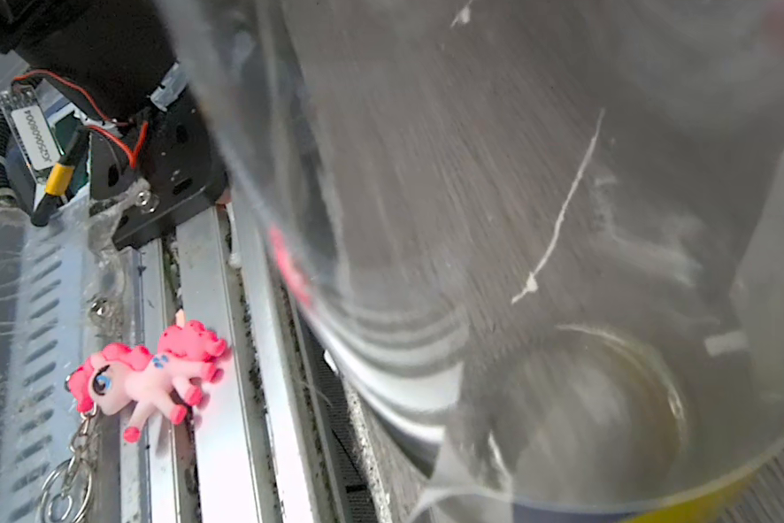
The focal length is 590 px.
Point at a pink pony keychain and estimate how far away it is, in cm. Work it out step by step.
Location: (160, 380)
Edge pixels: (82, 413), (229, 344)
Span in the image = sqrt((229 - 82)^2 + (413 - 344)^2) = 162 px
Real span ≈ 6.1 cm
Depth = focal length * real span / span in the image = 590 * 6.1 / 162 = 22.2 cm
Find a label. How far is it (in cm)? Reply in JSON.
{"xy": [36, 141], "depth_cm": 31.1}
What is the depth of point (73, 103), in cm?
30.7
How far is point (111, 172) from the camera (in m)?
0.297
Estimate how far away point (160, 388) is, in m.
0.220
